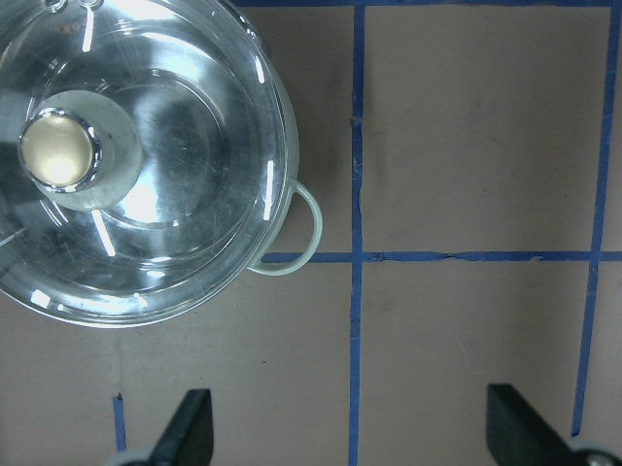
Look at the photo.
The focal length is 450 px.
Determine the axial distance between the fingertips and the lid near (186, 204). 22.8 centimetres.
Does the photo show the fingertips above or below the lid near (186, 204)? Below.
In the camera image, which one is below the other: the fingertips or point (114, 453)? Point (114, 453).
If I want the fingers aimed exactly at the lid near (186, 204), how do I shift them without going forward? Left: 12.1 centimetres; up: 6.2 centimetres.
